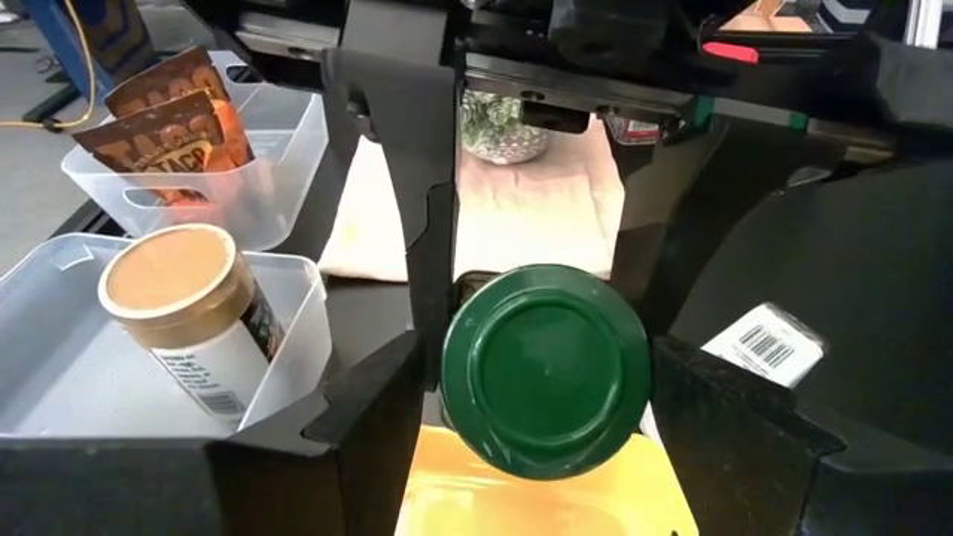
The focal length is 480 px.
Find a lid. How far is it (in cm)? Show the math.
Position in the image: (547, 365)
Endpoints: (545, 265), (545, 478)
Apparent size = 478 − 265 = 213 px
True size ≈ 4.3 cm
Depth = focal length × true size ÷ apparent size = 480 × 4.3 ÷ 213 = 9.7 cm
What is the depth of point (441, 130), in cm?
10.5
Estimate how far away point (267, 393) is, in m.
0.232
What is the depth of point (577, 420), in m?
0.098
